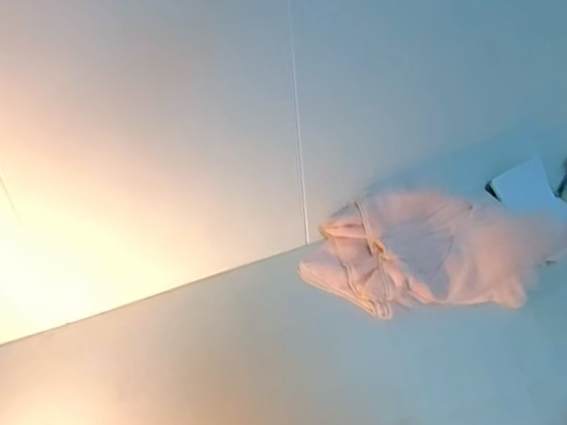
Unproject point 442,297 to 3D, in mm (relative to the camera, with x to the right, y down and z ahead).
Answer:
(241, 127, 759)

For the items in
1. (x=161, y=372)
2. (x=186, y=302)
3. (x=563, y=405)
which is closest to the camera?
(x=563, y=405)

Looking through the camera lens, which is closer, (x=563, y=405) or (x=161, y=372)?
(x=563, y=405)

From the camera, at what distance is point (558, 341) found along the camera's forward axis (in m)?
0.682

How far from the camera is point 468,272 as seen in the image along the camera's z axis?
0.755 metres

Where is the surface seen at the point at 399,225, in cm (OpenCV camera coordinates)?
(19.1, 2.1, 82.3)

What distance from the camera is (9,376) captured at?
746 mm

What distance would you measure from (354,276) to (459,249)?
0.164 m

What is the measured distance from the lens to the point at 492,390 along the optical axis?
2.110 ft

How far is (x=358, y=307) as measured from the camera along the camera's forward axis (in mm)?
773

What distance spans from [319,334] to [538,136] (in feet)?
1.996

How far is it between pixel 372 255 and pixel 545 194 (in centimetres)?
46.2

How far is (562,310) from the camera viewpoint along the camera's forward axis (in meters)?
0.734

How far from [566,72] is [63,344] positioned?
0.995 metres

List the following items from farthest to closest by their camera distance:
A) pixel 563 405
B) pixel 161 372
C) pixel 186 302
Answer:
pixel 186 302 > pixel 161 372 > pixel 563 405

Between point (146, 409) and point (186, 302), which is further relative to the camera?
point (186, 302)

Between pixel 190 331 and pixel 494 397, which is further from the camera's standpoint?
pixel 190 331

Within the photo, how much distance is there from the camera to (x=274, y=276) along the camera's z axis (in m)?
0.865

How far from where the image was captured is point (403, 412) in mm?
670

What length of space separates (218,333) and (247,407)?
0.131 metres

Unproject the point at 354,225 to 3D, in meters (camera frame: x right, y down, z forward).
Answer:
(0.121, 0.022, 0.851)

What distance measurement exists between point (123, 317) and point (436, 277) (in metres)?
0.482

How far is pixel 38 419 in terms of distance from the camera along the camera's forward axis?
705mm
